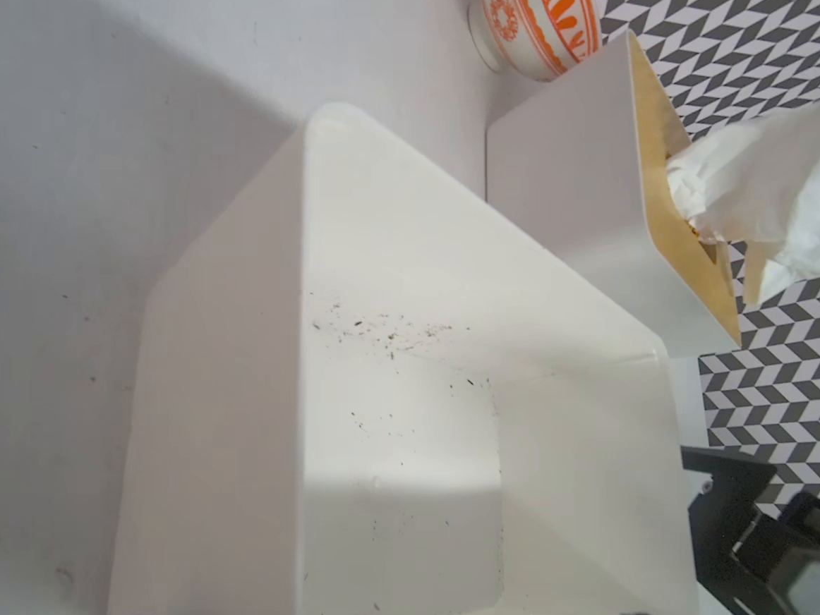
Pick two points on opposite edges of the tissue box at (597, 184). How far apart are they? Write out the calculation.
Physical size: about 20.8 cm
Edges: (544, 87), (691, 355)
Size in pixels = sqrt((691 - 544)^2 + (355 - 87)^2) = 306 px
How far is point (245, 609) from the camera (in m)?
0.080
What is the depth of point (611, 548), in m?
0.241
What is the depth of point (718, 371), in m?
0.702
